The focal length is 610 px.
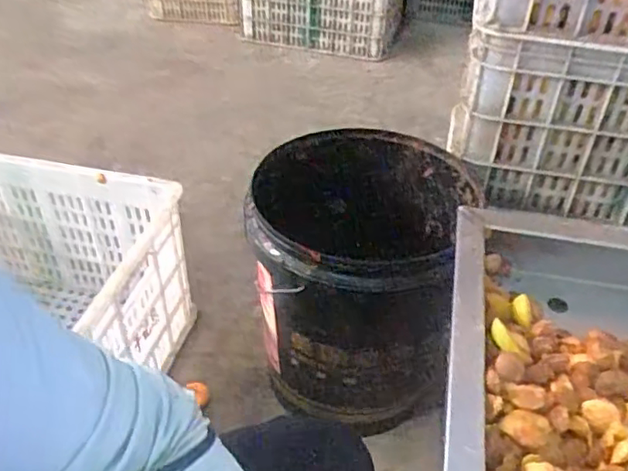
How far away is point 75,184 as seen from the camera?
3.147 ft

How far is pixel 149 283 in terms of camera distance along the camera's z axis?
0.885 metres

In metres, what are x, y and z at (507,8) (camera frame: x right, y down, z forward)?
(0.233, -0.273, 0.729)

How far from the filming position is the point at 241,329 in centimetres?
105.7

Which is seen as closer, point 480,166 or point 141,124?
point 480,166

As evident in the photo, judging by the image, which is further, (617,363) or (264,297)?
(264,297)

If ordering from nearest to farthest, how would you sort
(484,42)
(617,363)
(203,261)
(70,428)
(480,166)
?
(70,428) < (617,363) < (484,42) < (480,166) < (203,261)

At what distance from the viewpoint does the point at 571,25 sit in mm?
719

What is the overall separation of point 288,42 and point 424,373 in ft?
4.369

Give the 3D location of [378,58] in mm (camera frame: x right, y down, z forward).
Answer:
(188, -515, 1760)

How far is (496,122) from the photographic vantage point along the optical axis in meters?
0.811

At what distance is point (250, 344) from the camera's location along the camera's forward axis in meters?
1.020

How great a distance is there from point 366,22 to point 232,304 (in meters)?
1.001

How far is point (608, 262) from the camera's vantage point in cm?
59.4

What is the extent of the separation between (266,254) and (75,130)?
1.056 metres

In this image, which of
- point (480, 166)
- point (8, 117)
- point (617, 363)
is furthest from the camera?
point (8, 117)

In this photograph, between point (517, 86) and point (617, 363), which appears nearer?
point (617, 363)

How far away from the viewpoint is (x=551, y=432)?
1.426ft

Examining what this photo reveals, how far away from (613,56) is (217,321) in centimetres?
74.0

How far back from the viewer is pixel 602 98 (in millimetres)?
769

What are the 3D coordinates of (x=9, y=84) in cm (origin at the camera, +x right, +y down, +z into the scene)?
(-78.7, -39.0, 156.7)

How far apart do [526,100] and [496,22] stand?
0.354 feet

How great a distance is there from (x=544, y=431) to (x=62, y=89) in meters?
1.519
